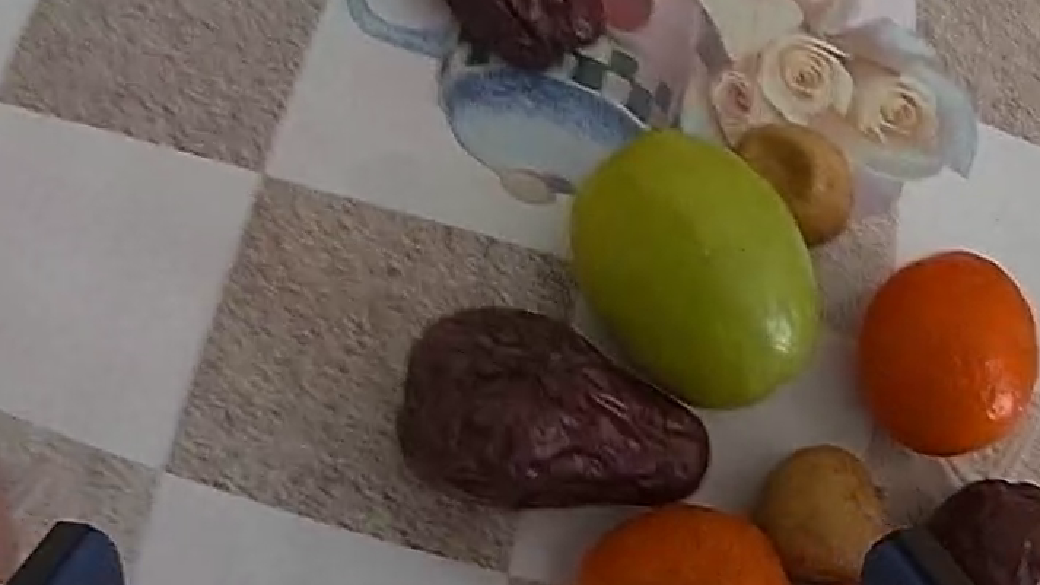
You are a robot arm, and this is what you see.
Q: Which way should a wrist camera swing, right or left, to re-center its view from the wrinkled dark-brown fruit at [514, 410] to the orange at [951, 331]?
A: right
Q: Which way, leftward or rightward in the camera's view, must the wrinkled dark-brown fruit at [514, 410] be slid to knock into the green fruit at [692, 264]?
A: rightward
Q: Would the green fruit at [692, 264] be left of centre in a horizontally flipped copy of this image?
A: yes
